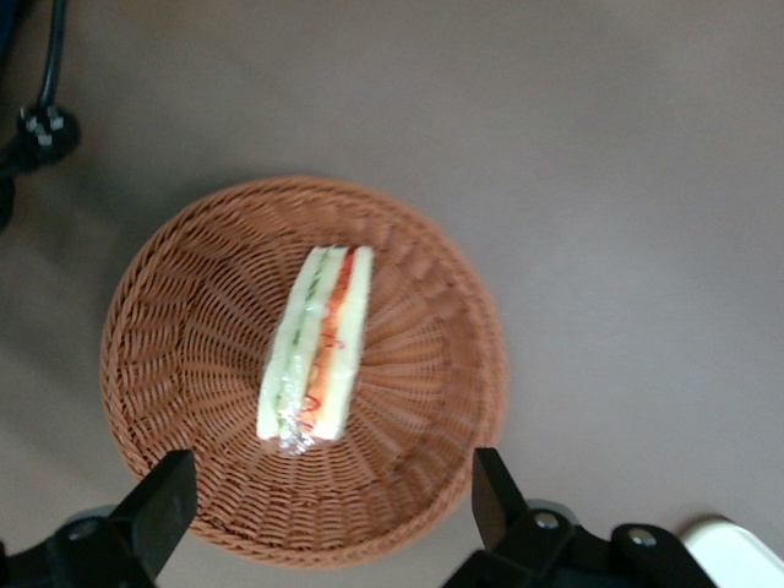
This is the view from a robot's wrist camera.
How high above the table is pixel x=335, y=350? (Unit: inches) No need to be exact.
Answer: 3 inches
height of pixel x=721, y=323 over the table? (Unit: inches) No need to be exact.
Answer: 0 inches
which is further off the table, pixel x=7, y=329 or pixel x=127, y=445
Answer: pixel x=127, y=445
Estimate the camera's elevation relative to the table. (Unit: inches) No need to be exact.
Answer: 15 inches
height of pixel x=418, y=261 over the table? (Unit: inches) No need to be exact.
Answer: 1 inch
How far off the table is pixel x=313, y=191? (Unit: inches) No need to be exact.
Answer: 2 inches
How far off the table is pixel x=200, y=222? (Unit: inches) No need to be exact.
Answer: 2 inches
